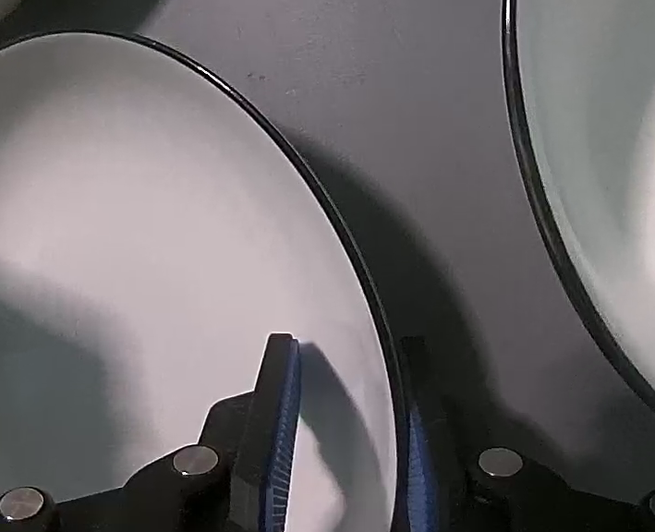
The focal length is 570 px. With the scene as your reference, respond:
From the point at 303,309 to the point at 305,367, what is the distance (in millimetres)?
13

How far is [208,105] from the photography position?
0.114 meters

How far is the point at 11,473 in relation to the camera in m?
0.158

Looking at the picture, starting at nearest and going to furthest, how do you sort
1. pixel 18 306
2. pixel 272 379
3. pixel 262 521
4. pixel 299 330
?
pixel 262 521
pixel 272 379
pixel 299 330
pixel 18 306

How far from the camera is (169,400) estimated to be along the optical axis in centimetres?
14.1

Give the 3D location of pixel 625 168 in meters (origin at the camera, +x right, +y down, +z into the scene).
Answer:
(0.058, -0.018, 0.099)

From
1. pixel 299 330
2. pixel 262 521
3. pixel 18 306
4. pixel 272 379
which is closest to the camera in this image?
pixel 262 521

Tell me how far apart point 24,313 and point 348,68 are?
11.8cm

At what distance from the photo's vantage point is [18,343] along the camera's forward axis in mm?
157

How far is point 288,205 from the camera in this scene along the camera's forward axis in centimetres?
11.4

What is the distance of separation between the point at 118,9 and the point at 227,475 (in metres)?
0.127

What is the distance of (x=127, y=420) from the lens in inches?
5.72

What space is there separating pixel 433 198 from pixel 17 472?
15.4 centimetres

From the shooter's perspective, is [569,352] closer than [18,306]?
Yes

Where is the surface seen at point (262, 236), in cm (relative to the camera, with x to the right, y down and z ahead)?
(-1.4, -0.6, 12.3)

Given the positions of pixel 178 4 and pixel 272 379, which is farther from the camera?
pixel 178 4

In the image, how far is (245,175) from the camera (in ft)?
0.393

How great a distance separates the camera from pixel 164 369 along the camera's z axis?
0.460 feet

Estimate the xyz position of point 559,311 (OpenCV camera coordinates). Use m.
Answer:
(0.049, 0.010, 0.114)

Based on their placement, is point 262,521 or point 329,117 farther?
point 329,117

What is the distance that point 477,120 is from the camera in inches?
4.56

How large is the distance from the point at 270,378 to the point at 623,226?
0.073m

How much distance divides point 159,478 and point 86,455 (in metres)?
0.092
